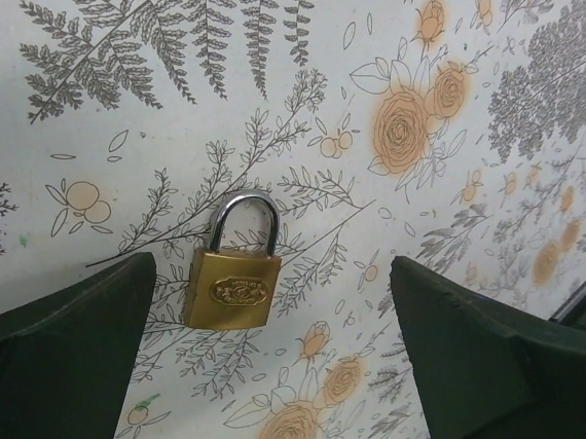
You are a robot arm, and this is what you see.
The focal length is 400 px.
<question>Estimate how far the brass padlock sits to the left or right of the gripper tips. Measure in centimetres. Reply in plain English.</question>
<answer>Roughly 1.6 cm to the left for the brass padlock.</answer>
